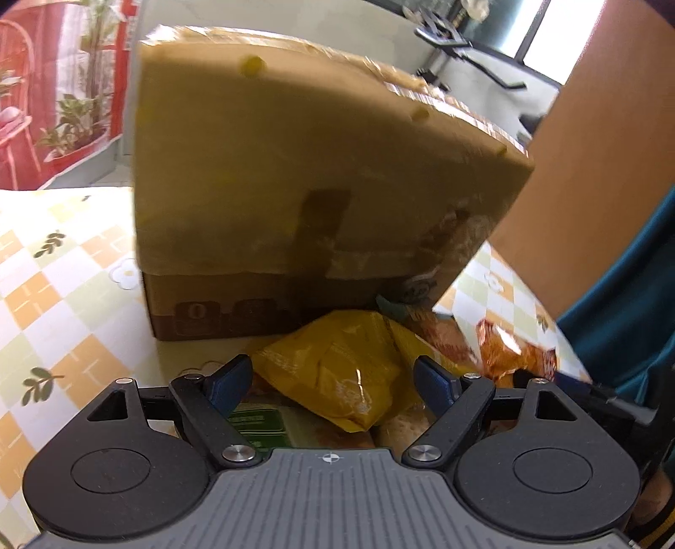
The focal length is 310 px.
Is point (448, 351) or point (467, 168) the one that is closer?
point (467, 168)

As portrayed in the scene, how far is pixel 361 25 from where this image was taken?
1158 mm

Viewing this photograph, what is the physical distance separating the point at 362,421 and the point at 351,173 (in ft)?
0.452

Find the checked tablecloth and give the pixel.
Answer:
(51, 287)

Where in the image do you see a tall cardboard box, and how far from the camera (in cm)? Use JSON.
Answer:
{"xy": [304, 182], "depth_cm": 16.3}

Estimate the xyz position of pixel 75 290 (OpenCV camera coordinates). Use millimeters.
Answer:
(-241, 6, 223)

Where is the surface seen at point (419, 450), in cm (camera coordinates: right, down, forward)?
(1.9, 3.7, 6.1)

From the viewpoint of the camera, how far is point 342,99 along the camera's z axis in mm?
129

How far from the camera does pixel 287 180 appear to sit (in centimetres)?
15.9

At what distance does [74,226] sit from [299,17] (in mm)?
1402

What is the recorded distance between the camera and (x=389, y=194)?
0.617 ft

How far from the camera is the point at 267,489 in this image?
49 mm

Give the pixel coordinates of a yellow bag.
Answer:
[346,376]

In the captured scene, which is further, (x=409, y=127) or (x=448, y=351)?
(x=448, y=351)

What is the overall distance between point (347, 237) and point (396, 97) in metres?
0.097

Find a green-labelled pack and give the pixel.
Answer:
[253, 422]

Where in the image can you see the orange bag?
[511,355]

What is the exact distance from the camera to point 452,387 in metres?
0.100

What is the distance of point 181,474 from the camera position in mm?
49

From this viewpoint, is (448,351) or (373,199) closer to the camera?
(373,199)

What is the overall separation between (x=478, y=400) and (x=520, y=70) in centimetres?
150.3

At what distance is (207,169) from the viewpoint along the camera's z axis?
0.138m
